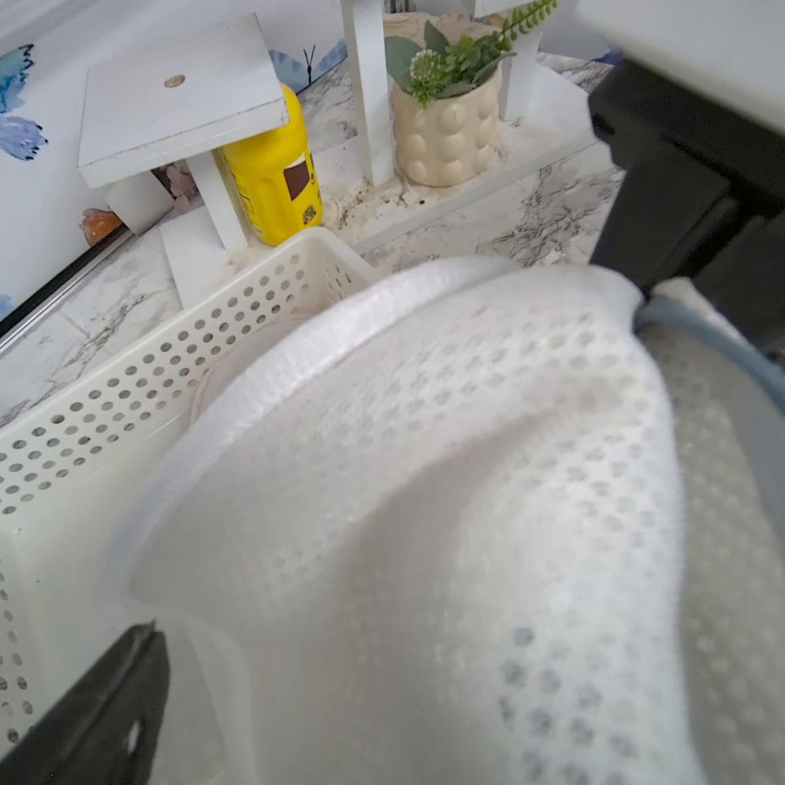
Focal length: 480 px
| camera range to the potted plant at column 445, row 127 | 42 cm |
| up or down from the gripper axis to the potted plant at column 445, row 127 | Up |
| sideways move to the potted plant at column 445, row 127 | Right 10 cm |
